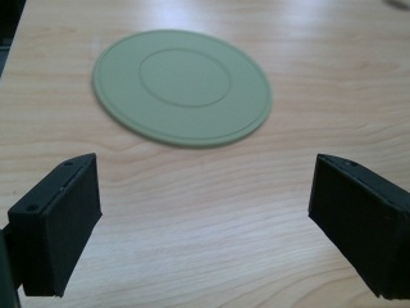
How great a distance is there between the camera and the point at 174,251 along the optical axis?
6.18 inches

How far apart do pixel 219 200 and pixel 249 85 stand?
0.124 meters

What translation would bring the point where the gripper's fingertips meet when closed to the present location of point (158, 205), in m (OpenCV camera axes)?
(-0.029, 0.025, 0.058)

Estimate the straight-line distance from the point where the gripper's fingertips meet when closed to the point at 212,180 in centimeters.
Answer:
7.9

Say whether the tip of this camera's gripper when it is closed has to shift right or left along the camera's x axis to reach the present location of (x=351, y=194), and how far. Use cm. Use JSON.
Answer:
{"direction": "right", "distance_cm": 4.1}

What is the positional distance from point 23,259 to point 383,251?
0.284 feet

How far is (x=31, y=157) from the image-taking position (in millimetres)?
174

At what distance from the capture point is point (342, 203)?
0.084 metres

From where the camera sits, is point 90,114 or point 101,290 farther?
point 90,114

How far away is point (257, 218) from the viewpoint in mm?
181

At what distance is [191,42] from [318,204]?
23.9 centimetres

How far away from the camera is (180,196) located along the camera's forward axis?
0.589 ft

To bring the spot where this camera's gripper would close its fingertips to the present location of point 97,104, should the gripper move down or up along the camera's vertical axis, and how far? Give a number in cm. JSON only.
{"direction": "up", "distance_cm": 4.7}

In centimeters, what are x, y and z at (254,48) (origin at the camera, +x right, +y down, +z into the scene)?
(5.4, -11.7, 31.2)

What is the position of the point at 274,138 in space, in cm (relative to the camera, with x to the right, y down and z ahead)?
(5.5, -1.3, 22.9)

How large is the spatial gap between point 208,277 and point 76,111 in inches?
5.97

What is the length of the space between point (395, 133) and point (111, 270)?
0.869ft

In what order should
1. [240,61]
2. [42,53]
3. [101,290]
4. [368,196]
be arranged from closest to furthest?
[368,196] → [101,290] → [42,53] → [240,61]

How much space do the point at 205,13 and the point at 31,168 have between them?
27.5cm

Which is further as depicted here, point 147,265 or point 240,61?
point 240,61

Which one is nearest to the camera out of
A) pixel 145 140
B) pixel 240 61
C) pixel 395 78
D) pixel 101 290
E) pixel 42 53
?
pixel 101 290

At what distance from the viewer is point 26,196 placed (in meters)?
0.065

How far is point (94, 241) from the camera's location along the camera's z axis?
0.151 m

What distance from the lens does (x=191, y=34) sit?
29.6 cm

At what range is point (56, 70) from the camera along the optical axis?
22.8 cm

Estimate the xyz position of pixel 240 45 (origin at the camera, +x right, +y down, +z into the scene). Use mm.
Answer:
(38, -119, 309)

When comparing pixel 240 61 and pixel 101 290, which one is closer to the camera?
pixel 101 290
